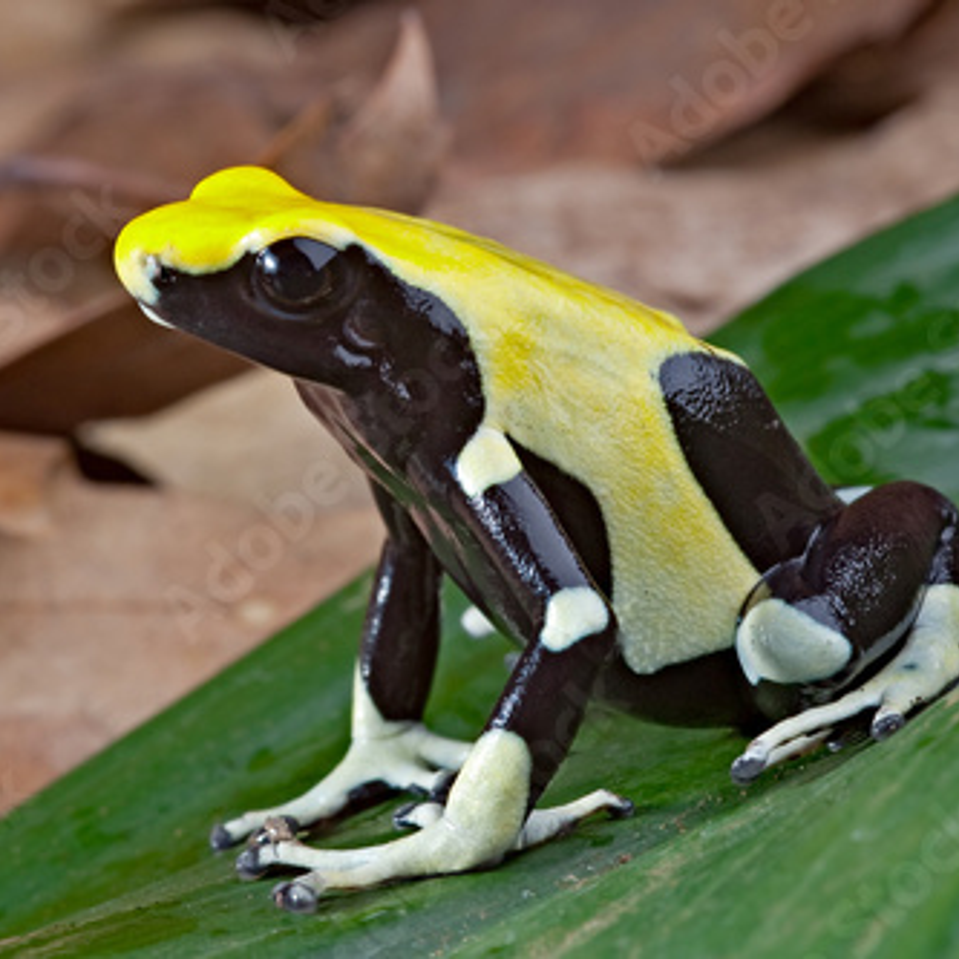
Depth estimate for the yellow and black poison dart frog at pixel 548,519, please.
11.1 centimeters.

